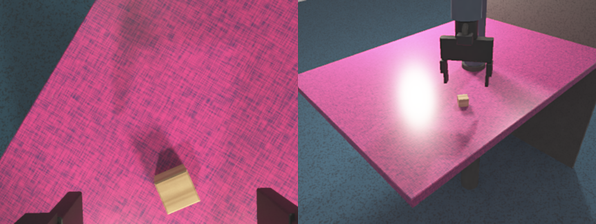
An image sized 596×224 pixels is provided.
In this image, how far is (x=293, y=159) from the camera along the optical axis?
21.5cm

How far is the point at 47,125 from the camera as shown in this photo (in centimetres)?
22.2

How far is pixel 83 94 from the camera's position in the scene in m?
0.22

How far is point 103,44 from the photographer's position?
0.22m

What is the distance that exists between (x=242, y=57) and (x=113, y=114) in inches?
5.50

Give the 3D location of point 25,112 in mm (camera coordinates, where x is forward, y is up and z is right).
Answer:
(904, -2, -517)

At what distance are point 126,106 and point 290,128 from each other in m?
0.16

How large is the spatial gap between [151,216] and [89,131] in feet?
0.34

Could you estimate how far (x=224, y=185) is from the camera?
0.22 metres

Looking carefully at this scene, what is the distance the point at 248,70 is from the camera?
0.22 meters

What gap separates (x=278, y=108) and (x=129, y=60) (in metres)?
0.15

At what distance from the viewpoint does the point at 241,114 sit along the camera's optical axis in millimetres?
217

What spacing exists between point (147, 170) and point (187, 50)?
125 millimetres

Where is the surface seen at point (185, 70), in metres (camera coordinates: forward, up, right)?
(0.220, 0.042, 0.036)

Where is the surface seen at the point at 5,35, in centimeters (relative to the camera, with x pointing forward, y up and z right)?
(91.5, 32.4, -61.5)

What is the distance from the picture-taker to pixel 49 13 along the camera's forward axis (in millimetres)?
912

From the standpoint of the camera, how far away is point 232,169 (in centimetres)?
21.6

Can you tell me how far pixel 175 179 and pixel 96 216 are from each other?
3.62 inches
